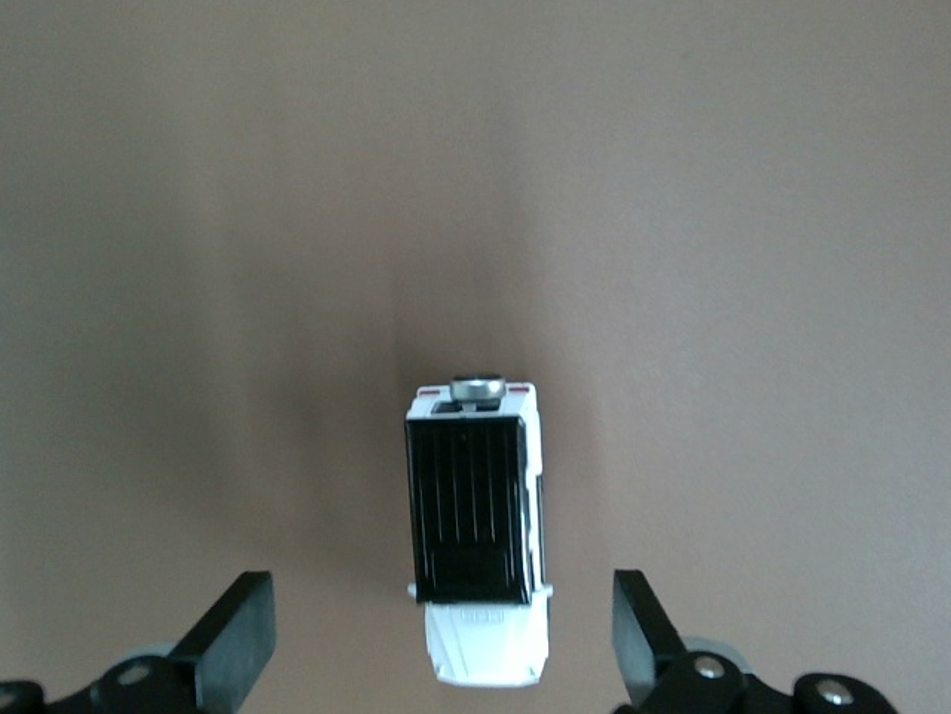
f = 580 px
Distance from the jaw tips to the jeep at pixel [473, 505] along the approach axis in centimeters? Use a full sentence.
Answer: The forward offset of the jeep at pixel [473, 505] from the gripper's fingertips along the approach axis is 3.9 cm.
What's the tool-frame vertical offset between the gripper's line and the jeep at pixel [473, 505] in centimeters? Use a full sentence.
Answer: In the gripper's frame, the jeep at pixel [473, 505] sits relative to its pointing line, up or down, at 0.9 cm up.
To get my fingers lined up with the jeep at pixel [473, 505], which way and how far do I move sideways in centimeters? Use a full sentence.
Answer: The lateral shift required before the jaws line up with the jeep at pixel [473, 505] is 0.8 cm to the right.
